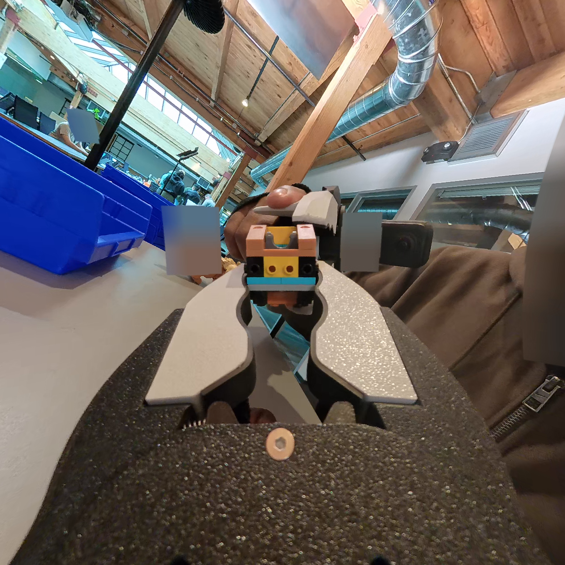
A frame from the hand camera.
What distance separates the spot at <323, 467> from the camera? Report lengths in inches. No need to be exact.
about 2 inches
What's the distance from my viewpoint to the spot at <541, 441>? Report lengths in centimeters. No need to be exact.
about 20 centimeters
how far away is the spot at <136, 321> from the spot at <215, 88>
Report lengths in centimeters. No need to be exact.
about 572 centimeters
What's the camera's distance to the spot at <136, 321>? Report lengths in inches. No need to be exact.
about 10 inches
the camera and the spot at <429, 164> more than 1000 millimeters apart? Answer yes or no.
yes
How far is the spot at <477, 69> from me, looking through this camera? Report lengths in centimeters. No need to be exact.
about 209 centimeters
